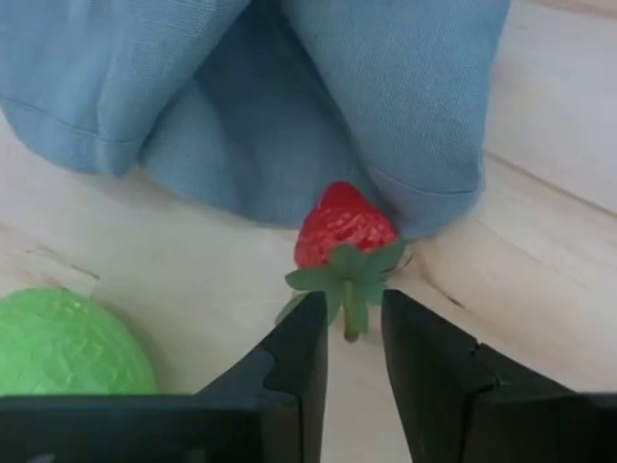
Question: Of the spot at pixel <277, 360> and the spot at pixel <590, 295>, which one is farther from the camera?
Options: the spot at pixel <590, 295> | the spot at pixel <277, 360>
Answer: the spot at pixel <590, 295>

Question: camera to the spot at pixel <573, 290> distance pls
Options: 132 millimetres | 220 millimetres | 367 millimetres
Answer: 132 millimetres

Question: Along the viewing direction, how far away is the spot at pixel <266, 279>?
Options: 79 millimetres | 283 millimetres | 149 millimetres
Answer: 149 millimetres

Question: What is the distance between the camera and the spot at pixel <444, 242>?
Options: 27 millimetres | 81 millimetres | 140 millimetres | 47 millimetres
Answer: 140 millimetres

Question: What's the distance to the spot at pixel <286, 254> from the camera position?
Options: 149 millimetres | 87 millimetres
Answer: 149 millimetres

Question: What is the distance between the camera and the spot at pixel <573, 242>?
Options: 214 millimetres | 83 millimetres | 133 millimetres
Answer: 133 millimetres

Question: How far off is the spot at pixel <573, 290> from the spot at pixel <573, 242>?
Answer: 15 millimetres

